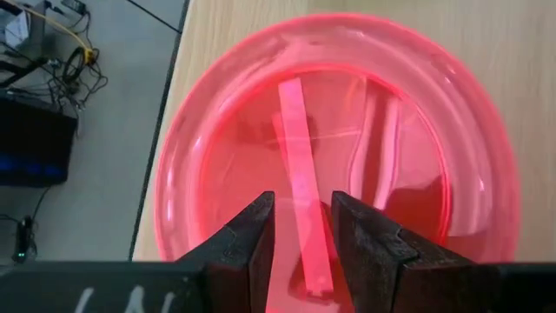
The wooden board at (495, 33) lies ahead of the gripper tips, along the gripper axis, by 1.8 centimetres.
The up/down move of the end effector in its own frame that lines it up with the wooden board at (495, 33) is 6.4 centimetres up.
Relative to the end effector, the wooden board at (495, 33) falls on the right.
